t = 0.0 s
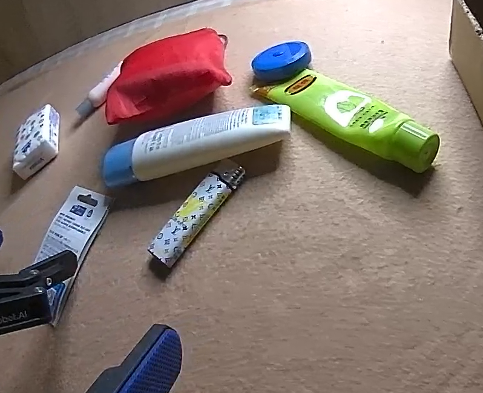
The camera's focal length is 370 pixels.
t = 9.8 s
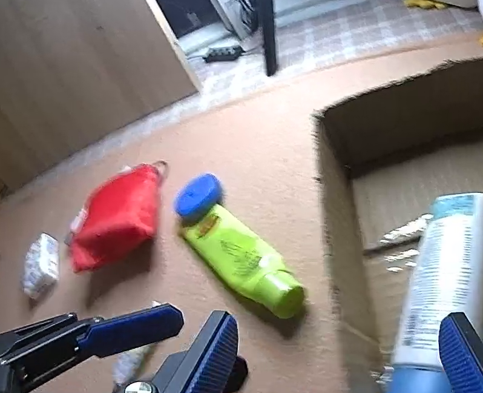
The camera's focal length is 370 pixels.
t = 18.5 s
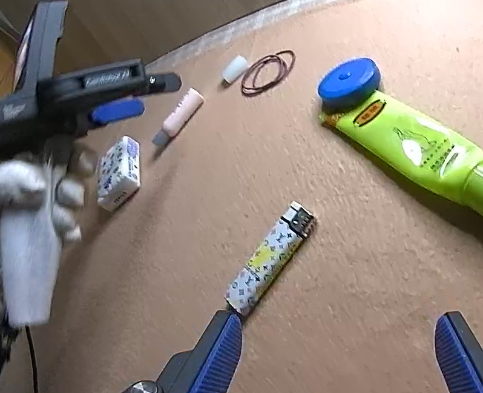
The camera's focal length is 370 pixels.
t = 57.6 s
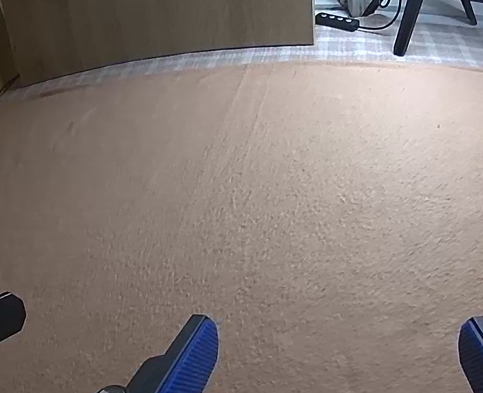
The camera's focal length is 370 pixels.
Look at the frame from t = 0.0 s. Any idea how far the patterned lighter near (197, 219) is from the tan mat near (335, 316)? approximately 10.7 cm
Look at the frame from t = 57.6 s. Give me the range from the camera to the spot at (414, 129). approximately 32.3 cm
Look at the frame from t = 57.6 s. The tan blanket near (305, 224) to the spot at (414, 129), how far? approximately 14.9 cm
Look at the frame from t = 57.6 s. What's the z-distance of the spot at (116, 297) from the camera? approximately 27.6 cm
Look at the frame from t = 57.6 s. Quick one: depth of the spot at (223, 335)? approximately 23.7 cm
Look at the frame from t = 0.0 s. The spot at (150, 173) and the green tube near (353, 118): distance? approximately 14.5 cm
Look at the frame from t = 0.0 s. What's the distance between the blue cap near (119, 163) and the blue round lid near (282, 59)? approximately 14.9 cm
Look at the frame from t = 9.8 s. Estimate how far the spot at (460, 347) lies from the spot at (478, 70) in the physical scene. approximately 21.1 cm
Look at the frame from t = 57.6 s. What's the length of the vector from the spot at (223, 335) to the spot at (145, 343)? approximately 5.9 cm
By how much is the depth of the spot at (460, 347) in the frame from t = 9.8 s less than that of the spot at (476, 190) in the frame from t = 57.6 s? 17.9 cm
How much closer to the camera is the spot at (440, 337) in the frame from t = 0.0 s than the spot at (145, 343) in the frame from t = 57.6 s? 8.4 cm
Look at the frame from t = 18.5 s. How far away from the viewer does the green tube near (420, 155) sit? approximately 20.3 cm
